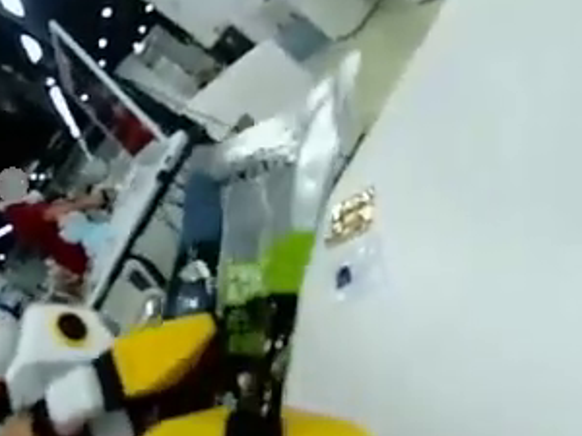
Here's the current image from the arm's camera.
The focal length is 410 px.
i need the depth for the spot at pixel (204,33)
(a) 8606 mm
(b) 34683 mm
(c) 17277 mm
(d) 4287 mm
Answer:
d
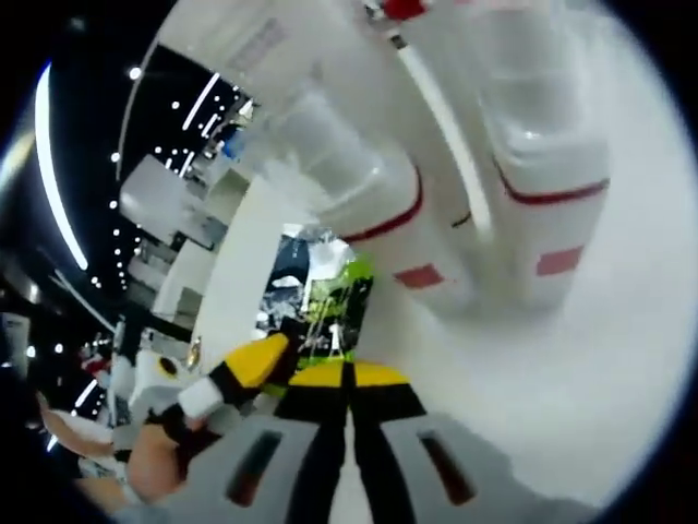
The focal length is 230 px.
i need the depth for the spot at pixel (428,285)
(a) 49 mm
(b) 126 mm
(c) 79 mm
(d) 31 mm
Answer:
c
